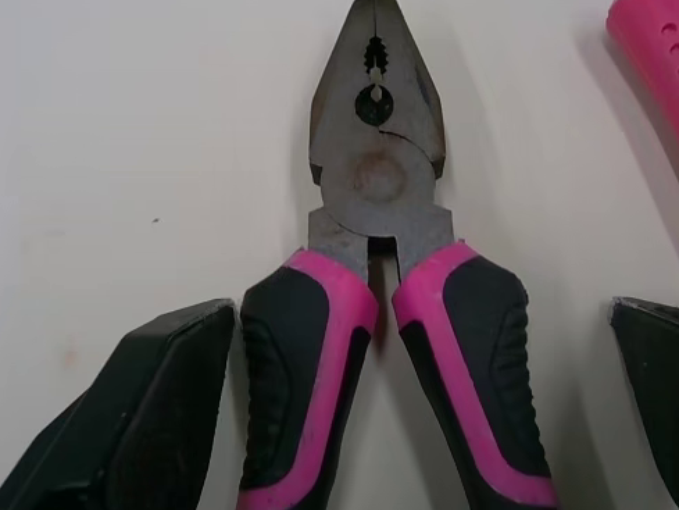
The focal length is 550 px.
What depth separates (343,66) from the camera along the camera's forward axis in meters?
0.109

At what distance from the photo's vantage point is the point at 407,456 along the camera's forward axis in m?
0.096

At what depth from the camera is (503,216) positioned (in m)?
0.111

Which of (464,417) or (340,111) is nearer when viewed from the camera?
(464,417)

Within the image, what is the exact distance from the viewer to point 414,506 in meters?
0.093

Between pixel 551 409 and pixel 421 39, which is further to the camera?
pixel 421 39

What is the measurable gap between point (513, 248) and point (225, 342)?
5.9 centimetres

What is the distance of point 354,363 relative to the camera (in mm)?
87

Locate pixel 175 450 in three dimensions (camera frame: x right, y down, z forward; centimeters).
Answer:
(-2.2, 2.7, 7.5)

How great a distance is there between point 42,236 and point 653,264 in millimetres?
125

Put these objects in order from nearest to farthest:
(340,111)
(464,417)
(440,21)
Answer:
(464,417) < (340,111) < (440,21)

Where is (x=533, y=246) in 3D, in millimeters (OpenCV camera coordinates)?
(39, -2, 108)

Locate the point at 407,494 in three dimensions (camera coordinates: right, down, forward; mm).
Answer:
(12, 42, 94)

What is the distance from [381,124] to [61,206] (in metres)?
0.071

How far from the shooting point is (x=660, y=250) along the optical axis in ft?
0.340

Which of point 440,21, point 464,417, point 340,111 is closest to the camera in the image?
point 464,417

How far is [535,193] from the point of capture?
0.112m

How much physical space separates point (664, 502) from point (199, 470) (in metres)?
0.078

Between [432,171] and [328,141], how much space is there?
0.020 metres

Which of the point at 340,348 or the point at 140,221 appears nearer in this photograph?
the point at 340,348

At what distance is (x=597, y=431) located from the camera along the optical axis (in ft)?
0.308

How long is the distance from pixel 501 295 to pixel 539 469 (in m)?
0.026

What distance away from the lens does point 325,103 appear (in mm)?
106
